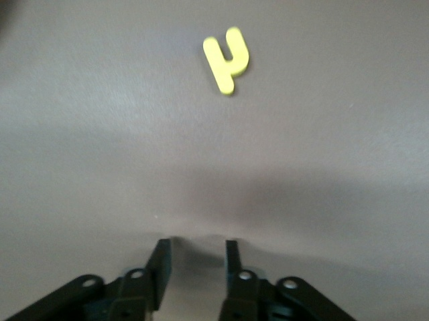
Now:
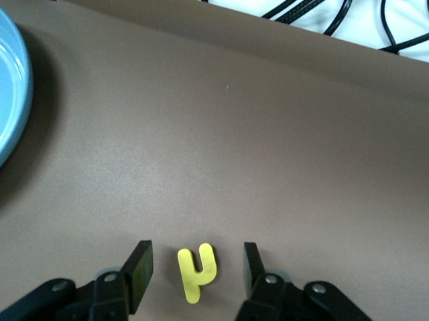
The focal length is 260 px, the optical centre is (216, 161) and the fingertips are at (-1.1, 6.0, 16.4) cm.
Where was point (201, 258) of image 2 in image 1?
[229, 46]
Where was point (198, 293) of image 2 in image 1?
[232, 82]
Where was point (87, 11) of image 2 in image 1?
out of view
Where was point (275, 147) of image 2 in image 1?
out of view
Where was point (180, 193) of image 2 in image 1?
out of view
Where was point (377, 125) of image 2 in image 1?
out of view
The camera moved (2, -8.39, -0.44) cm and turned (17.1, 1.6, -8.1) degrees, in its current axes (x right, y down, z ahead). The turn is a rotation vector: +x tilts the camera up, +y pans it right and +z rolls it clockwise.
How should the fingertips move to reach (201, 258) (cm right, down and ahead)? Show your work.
Same point in image 1: (229, 46)
Lens distortion: small
Without the rotation = (229, 46) rotated by (-17.1, -1.6, 8.1) degrees = (231, 132)
Shift in y = 132 - 258 = -126 px
Pixels from centre = 132 - 161 = -29 px
Depth = (focal length × move down - pixels from centre × move ahead) / shift = (260 × (-8.39) - (-29) × (-0.44)) / (-126) = (-2181.4 - 12.76) / (-126) = -2194.16 / (-126) = 17.4 cm
Right of the camera = (x - centre x) × depth / focal length = (201 - 216) × 17.4 / 260 = -1.0 cm
Down from the camera = (y - centre y) × depth / focal length = (258 - 161) × 17.4 / 260 = 6.5 cm
Offset = (right, down, depth) - fingertips = (-1.0, 6.5, 17.4) - (-1.1, 6.0, 16.4) = (0.1, 0.5, 1.0) cm
Is that point where the fingertips would close? maybe
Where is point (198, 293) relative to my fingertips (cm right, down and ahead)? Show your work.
Same point in image 1: (232, 82)
Lens distortion: small
Without the rotation = (232, 82) rotated by (-17.1, -1.6, 8.1) degrees = (229, 164)
Shift in y = 164 - 293 = -129 px
Pixels from centre = 164 - 161 = 3 px
Depth = (focal length × move down - pixels from centre × move ahead) / shift = (260 × (-8.39) - 3 × (-0.44)) / (-129) = (-2181.4 - (-1.32)) / (-129) = -2180.08 / (-129) = 16.9 cm
Right of the camera = (x - centre x) × depth / focal length = (198 - 216) × 16.9 / 260 = -1.2 cm
Down from the camera = (y - centre y) × depth / focal length = (293 - 161) × 16.9 / 260 = 8.6 cm
Offset = (right, down, depth) - fingertips = (-1.2, 8.6, 16.9) - (-1.1, 6.0, 16.4) = (-0.1, 2.6, 0.5) cm
Is that point where the fingertips would close? no
